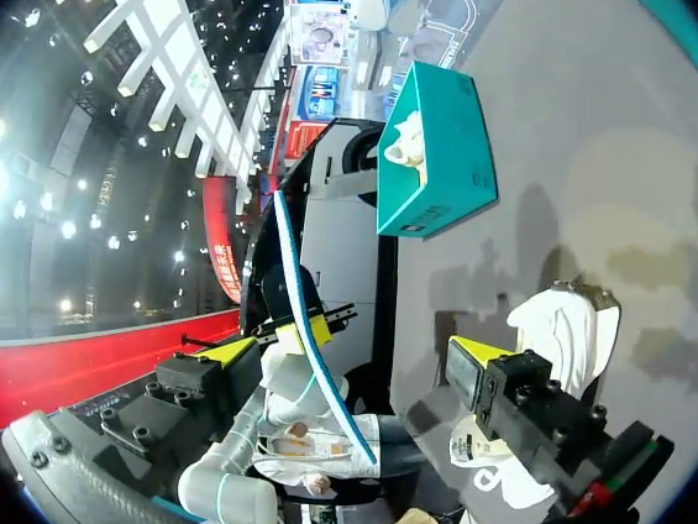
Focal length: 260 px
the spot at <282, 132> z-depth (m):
6.7
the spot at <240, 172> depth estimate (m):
6.5
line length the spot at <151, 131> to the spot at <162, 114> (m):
0.4
